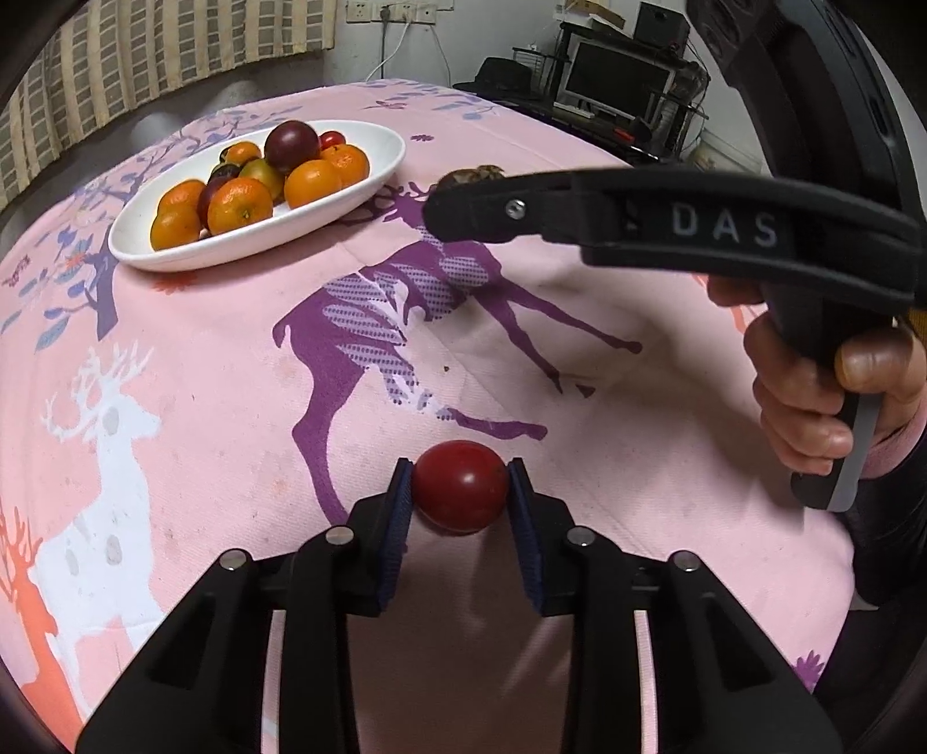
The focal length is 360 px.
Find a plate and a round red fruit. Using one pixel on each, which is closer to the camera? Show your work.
Plate: at (380, 174), depth ≈ 19.1 cm
Round red fruit: at (459, 485), depth ≈ 10.4 cm
Compare the depths: 10.4 < 19.1
Answer: round red fruit
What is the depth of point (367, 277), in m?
0.18
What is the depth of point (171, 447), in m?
0.12
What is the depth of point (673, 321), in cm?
19.7
